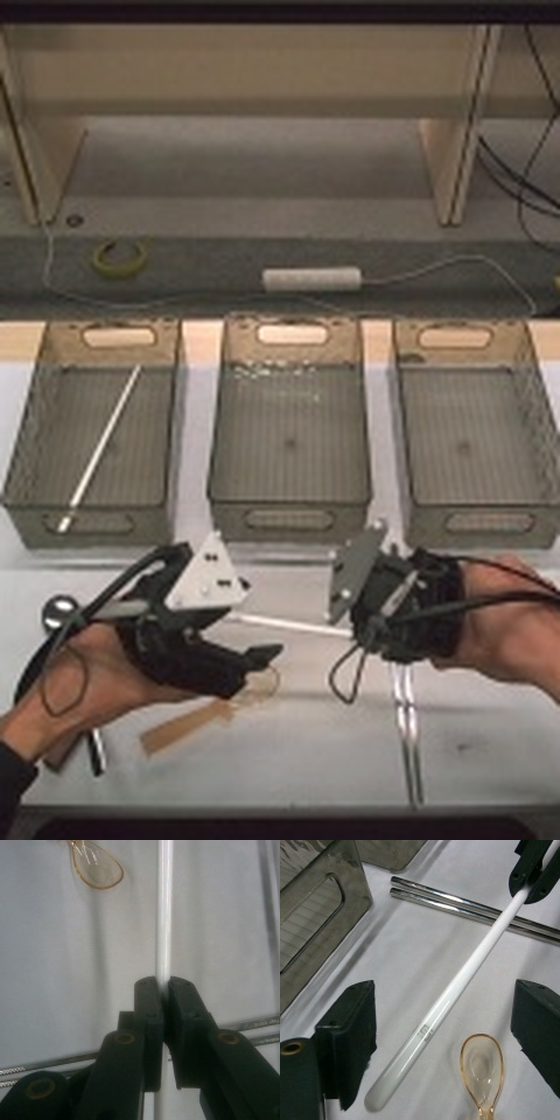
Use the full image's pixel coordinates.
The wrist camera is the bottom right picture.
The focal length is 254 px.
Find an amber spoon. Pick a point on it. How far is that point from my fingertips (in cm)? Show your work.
Where the fingertips would meet: at (446, 997), depth ≈ 11.4 cm
Amber spoon: at (481, 1064), depth ≈ 17.0 cm
Ahead = object depth - fingertip depth = 17.0 - 11.4 = 5.6 cm
Right of the fingertips ≈ 2.9 cm
Down from the fingertips ≈ 4.9 cm
Straight-line distance = √(ahead² + right² + down²) = √(5.6² + 2.9² + 4.9²) = 8.0 cm
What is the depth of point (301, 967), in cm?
19.4
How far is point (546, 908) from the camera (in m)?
0.23
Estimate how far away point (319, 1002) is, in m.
0.20
